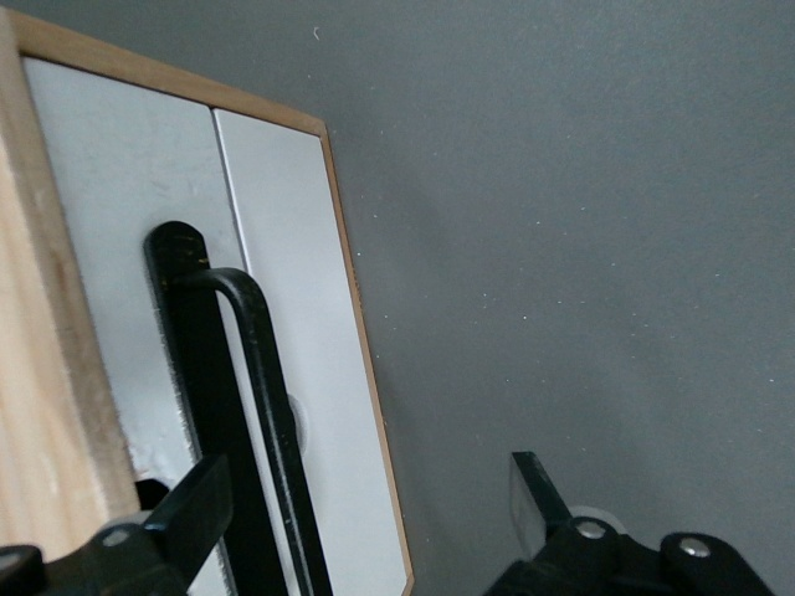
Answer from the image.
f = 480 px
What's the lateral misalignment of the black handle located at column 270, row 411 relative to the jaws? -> left by 4.0 cm
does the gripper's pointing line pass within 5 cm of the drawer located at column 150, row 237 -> nope
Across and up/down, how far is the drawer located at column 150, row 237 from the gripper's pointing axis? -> left by 8.3 cm and up by 8.5 cm
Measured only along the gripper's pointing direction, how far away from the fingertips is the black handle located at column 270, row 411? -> 2.1 cm
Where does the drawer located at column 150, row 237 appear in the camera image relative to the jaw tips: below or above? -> above
